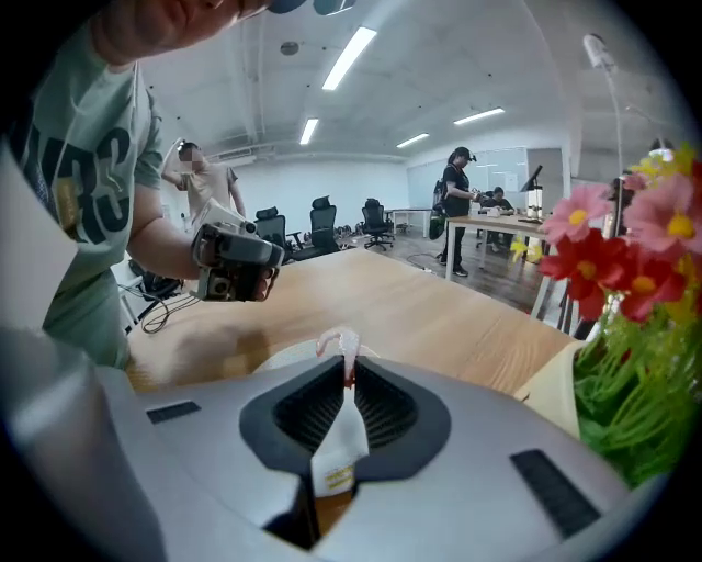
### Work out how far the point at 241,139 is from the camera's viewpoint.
Depth: 3117 mm.

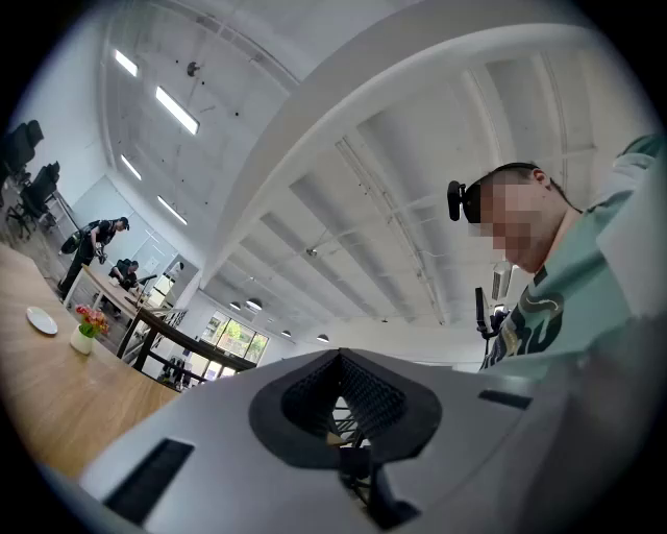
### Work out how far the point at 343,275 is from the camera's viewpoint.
Depth: 4593 mm.

